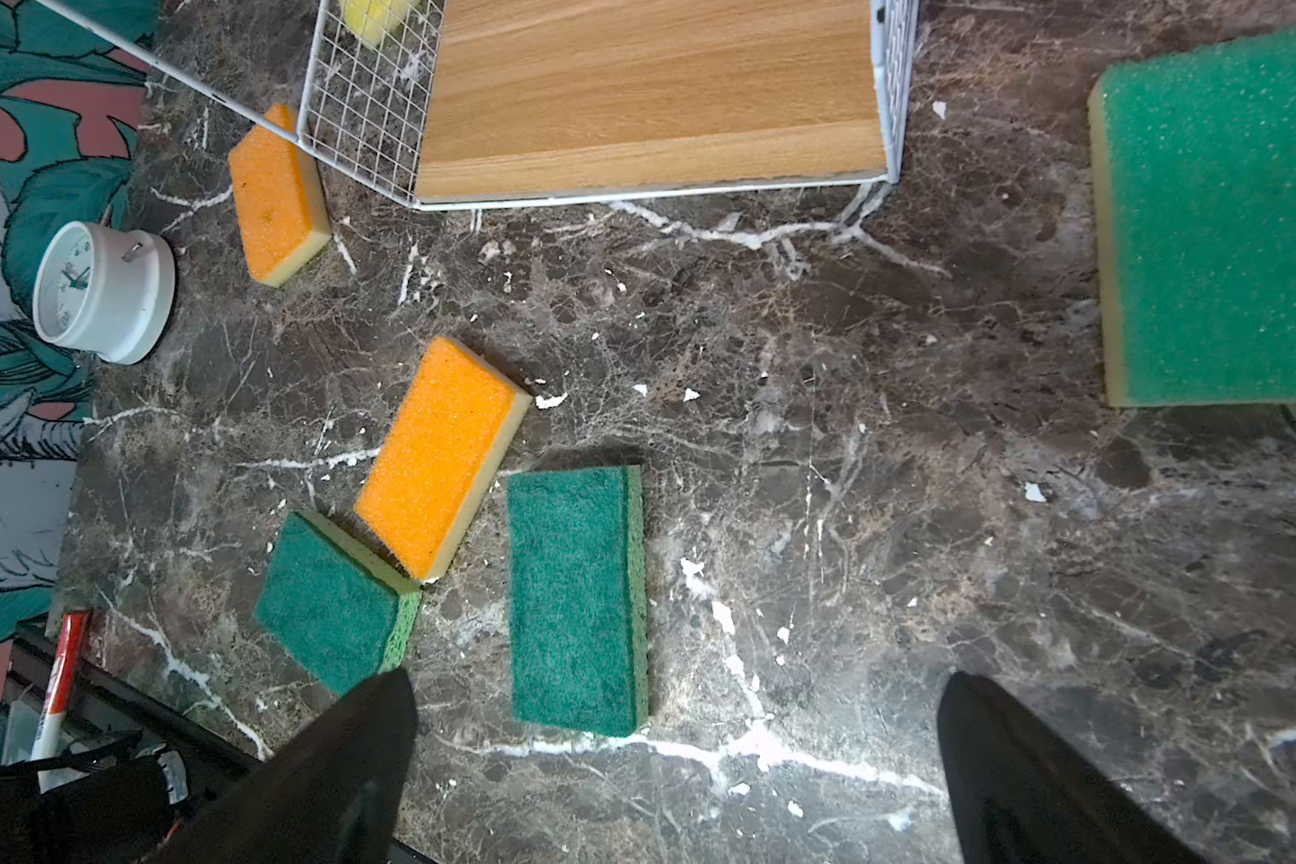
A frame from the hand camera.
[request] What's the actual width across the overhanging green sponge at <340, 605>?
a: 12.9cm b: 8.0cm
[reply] b
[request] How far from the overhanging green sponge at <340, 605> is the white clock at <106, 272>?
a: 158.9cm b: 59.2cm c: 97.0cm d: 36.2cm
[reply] d
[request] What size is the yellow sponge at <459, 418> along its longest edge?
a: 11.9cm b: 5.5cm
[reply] a
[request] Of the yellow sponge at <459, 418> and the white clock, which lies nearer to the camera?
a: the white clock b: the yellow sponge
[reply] b
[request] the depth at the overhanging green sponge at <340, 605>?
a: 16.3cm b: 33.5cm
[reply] b
